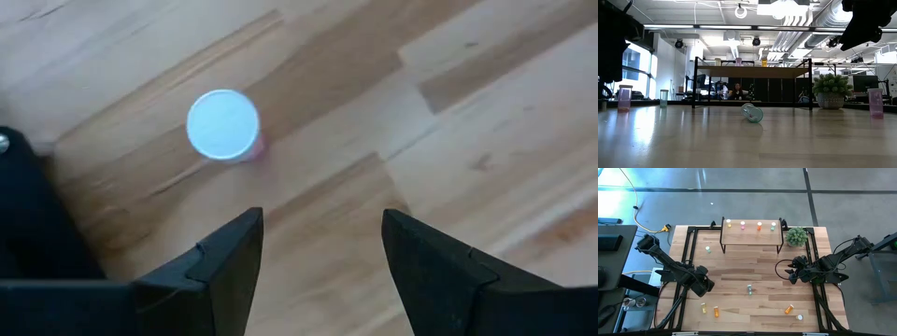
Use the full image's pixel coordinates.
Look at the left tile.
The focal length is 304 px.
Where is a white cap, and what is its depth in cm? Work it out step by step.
Position in the image: (222, 125)
Edge pixels: (187, 132), (259, 120)
Apparent size = √((259 - 187)² + (132 - 120)²) = 73 px
True size ≈ 2.8 cm
Distance = focal length · true size / apparent size = 304 · 2.8 / 73 = 11.7 cm
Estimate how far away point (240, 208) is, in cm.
17.3
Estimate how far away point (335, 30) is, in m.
0.174
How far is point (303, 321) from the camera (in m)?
0.173
